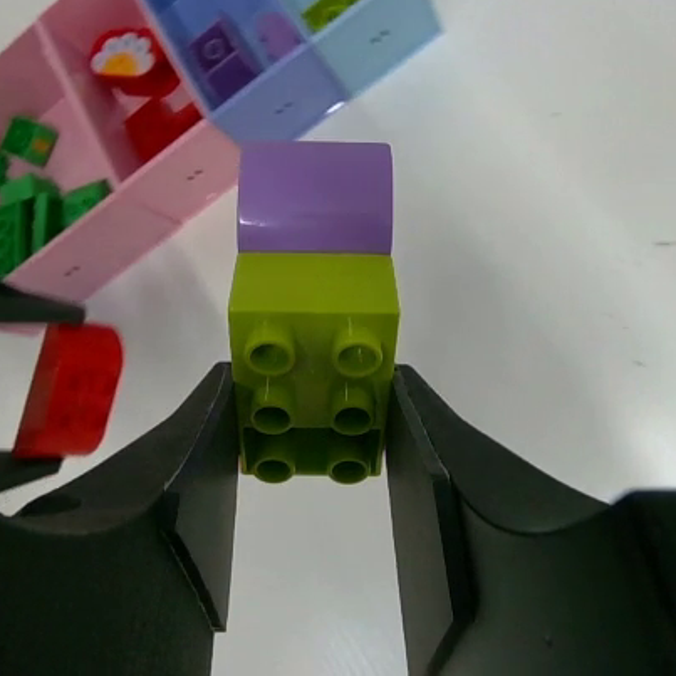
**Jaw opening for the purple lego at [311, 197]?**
3.1 cm

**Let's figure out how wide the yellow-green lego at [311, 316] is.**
3.1 cm

